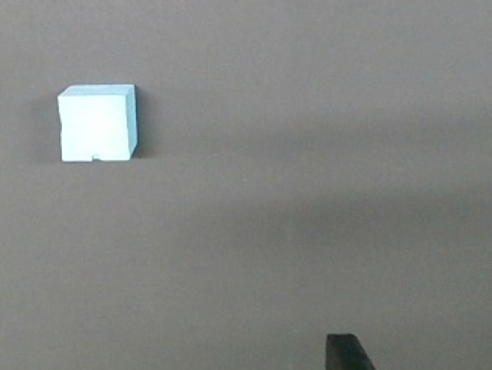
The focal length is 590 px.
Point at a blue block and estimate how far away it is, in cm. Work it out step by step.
Location: (97, 112)
Opposite edges: (62, 123), (135, 123)
Apparent span = 135 - 62 = 73 px
True span ≈ 6.3 cm
Distance from the camera = focal length · true span / apparent span = 590 · 6.3 / 73 = 50.9 cm
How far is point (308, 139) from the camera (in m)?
0.576
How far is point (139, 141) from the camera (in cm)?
58.0
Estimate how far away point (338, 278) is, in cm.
61.3
